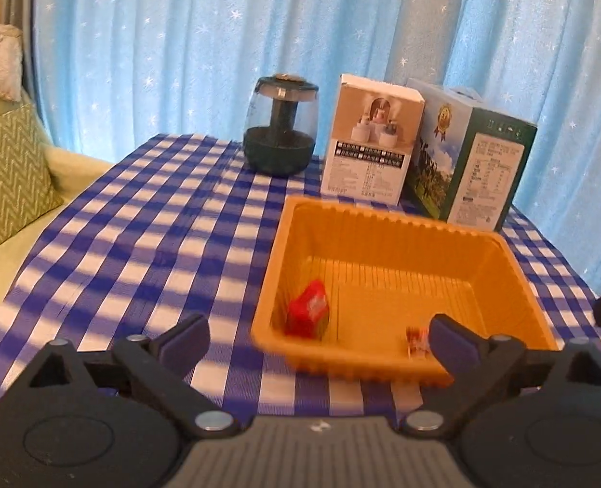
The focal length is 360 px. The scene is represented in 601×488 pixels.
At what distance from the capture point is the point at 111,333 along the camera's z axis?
288 mm

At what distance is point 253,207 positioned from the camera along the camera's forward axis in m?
0.513

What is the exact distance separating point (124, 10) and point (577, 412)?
1.212 metres

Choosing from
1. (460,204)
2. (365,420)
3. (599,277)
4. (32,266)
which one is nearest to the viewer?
(365,420)

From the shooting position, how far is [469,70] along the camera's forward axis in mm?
713

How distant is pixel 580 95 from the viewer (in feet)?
2.034

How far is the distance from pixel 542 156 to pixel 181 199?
0.845 m

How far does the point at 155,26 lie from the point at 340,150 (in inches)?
27.06

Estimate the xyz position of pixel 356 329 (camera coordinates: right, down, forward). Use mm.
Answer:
(55, 85, 346)

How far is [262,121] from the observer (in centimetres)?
58.6

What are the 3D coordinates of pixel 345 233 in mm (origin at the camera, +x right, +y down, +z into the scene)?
(51, -12, 412)

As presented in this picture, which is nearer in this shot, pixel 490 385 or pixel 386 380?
pixel 490 385

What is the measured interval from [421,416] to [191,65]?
1002 millimetres

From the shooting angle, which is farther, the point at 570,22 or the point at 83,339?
the point at 570,22

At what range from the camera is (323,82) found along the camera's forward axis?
0.803 meters

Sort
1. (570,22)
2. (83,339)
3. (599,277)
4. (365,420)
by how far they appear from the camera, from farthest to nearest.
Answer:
(599,277)
(570,22)
(83,339)
(365,420)

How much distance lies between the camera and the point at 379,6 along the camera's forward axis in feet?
2.350

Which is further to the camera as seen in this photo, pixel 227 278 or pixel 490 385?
pixel 227 278

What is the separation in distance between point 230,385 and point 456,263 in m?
0.302

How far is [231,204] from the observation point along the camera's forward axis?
1.670 ft

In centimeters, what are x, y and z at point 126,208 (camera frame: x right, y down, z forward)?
(-24.2, -4.7, 45.4)

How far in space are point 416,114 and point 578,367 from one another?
1.668 feet

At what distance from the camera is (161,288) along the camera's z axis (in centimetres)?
34.8
